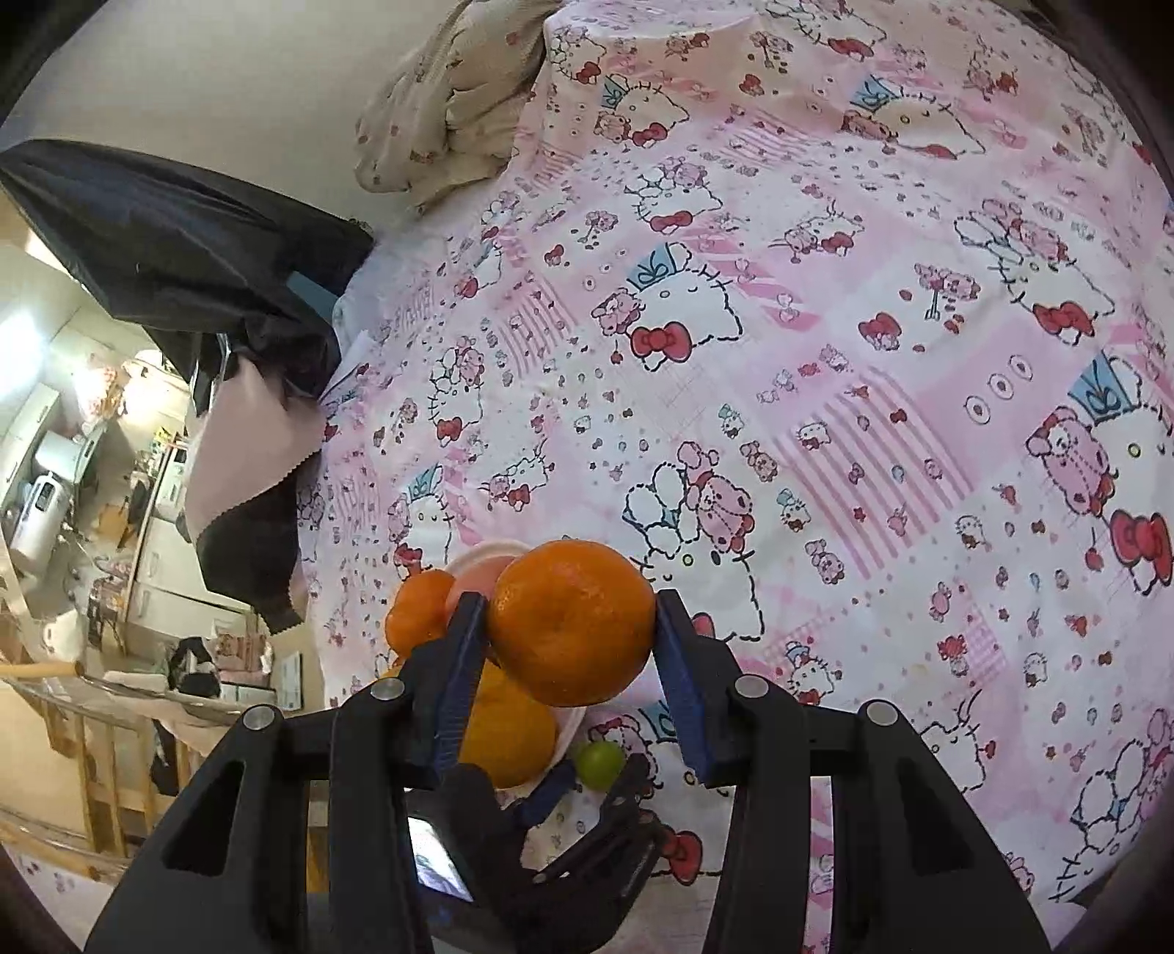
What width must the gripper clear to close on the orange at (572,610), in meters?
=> 0.042
